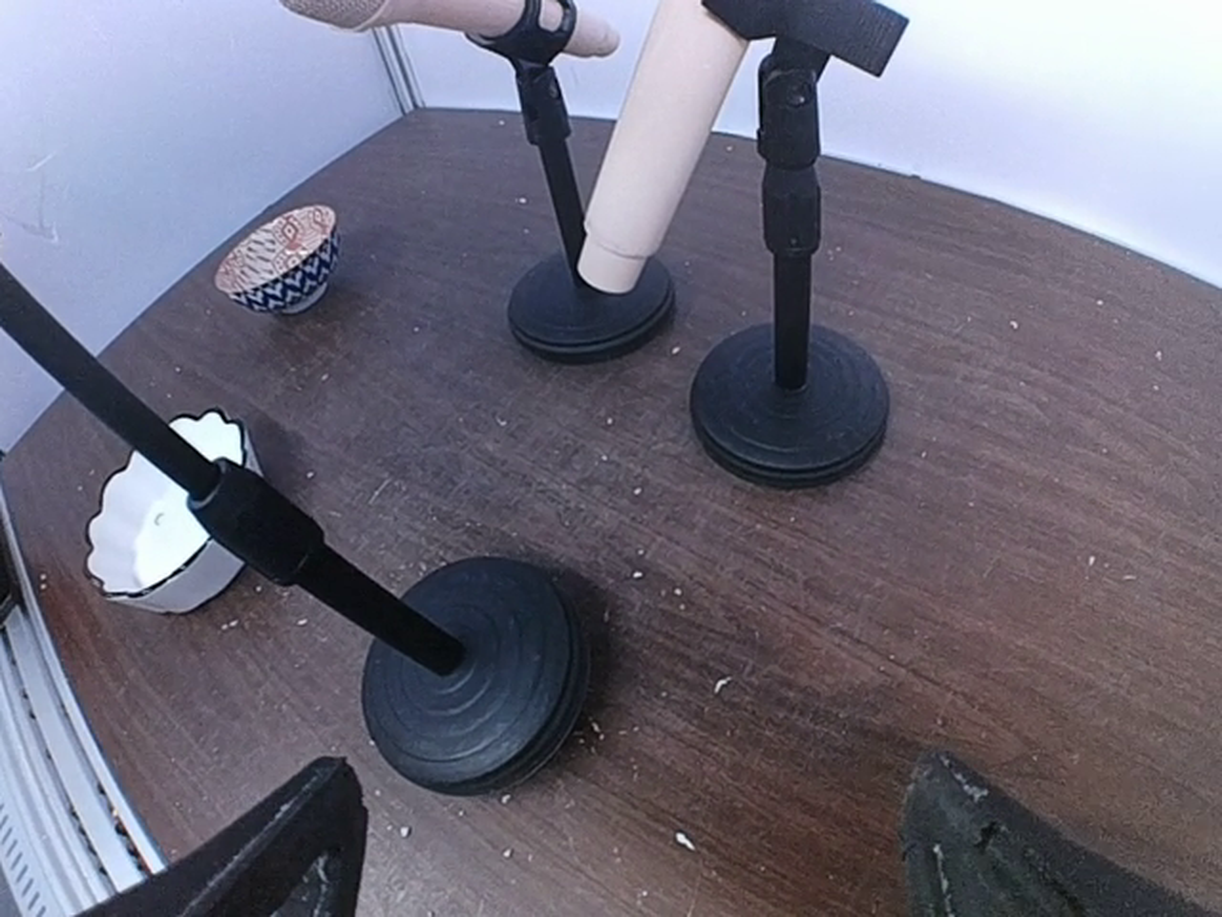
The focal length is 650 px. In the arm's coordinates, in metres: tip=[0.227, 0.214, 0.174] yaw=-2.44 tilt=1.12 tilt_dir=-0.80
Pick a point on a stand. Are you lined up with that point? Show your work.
Stand: at (472, 696)
Spot straight below the gripper: (694, 864)
Gap right in the image ~ -0.083 m
Gap up in the image ~ 0.066 m
Image right, in the arm's axes = (cos(yaw), sin(yaw)) = (cos(-2.44), sin(-2.44)) = (-0.764, -0.645)
Image up, in the arm's axes = (-sin(yaw), cos(yaw)) = (0.645, -0.764)
Move = gap right * image right + gap up * image up = -0.083 * (-0.764, -0.645) + 0.066 * (0.645, -0.764) = (0.106, 0.003) m
Target = tip + move = (0.227, 0.214) + (0.106, 0.003) = (0.333, 0.217) m
Length of the move = sqrt(0.106**2 + 0.003**2) = 0.106 m
Lined up (within 0.02 m)? 0.106 >= 0.02, so no
